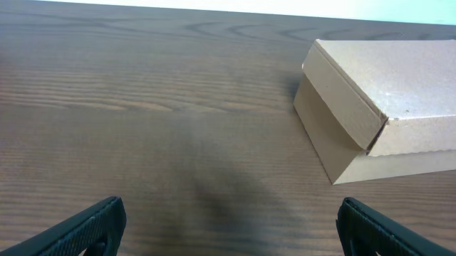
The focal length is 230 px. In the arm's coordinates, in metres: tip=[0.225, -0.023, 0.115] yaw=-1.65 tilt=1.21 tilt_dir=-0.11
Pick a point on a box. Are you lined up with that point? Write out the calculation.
Box: at (375, 98)
Where the gripper would land if lowered vertically: below the picture
Error right in the picture ≈ 0.127 m
Error up in the picture ≈ 0.112 m
Picture right, in the arm's axes = (cos(yaw), sin(yaw)) = (cos(-1.65), sin(-1.65)) = (-0.079, -0.997)
Picture up, in the arm's axes = (-sin(yaw), cos(yaw)) = (0.997, -0.079)
Move = error right · picture right + error up · picture up = 0.127 · (-0.079, -0.997) + 0.112 · (0.997, -0.079) = (0.102, -0.135) m
Goal = tip + move = (0.225, -0.023) + (0.102, -0.135) = (0.327, -0.158) m
Length of the move = √(0.102² + (-0.135)²) = 0.169 m
Lined up (within 0.02 m)? 0.169 ≥ 0.02, so no
